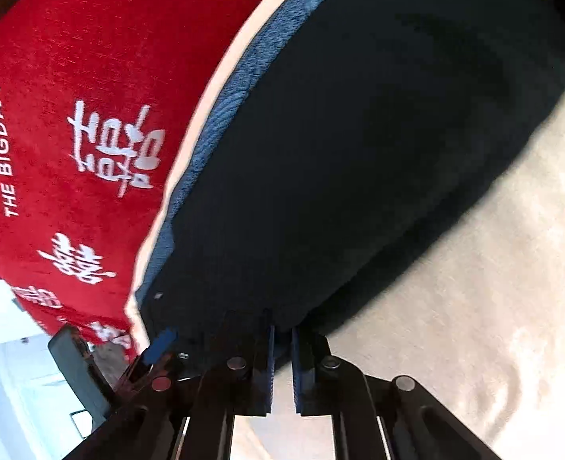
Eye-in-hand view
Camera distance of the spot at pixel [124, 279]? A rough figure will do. 51 centimeters.
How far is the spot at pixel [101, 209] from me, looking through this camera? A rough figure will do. 32 centimeters.
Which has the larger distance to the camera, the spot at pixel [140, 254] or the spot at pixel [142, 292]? The spot at pixel [140, 254].
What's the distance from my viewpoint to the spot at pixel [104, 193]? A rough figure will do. 30 centimeters.
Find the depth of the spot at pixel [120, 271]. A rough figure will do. 48 centimeters.
